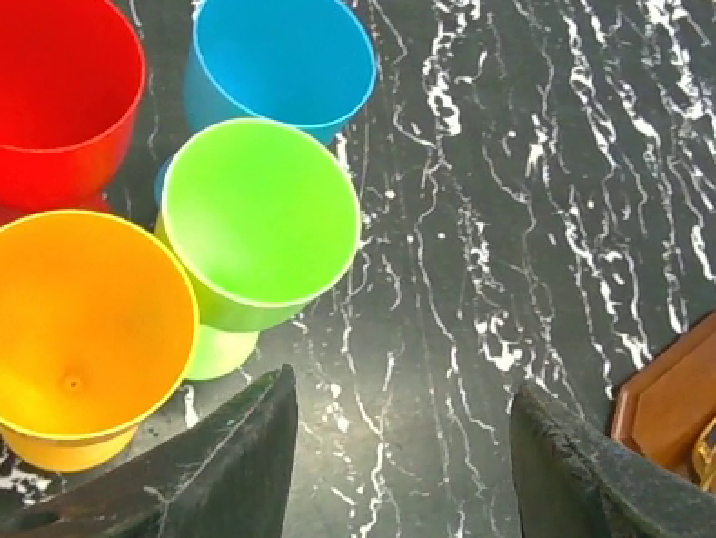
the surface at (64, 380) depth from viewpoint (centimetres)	34.9
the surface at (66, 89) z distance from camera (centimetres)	34.1
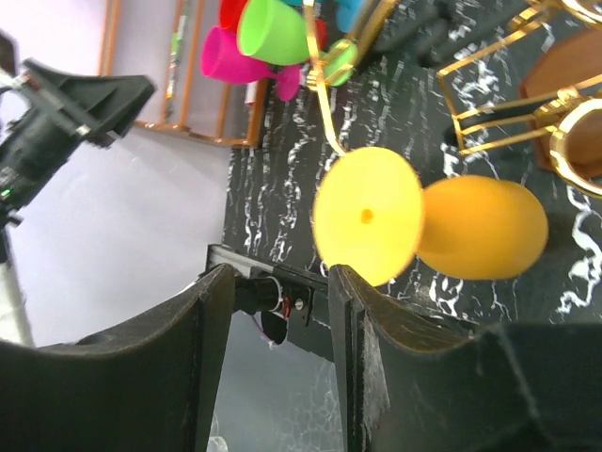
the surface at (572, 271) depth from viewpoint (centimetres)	34.6
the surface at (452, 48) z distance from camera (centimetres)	22.6
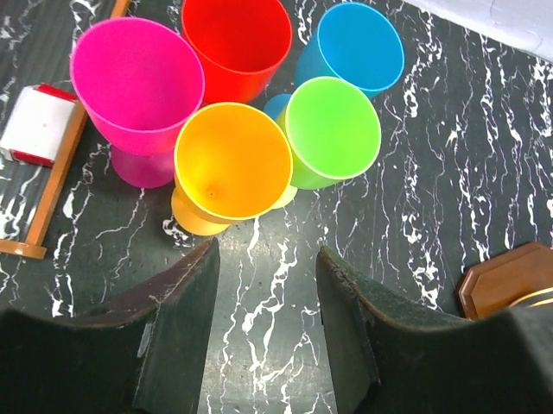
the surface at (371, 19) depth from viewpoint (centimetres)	29.8
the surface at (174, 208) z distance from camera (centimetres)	36.8
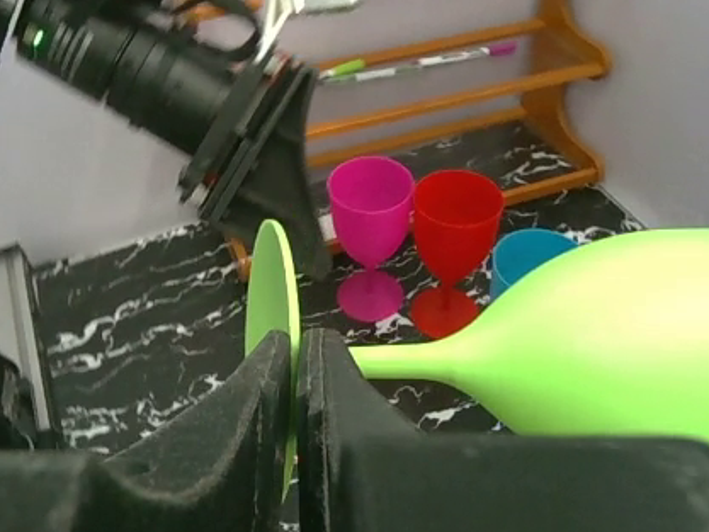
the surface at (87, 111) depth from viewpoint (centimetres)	75.0
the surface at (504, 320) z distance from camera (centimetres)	18.6
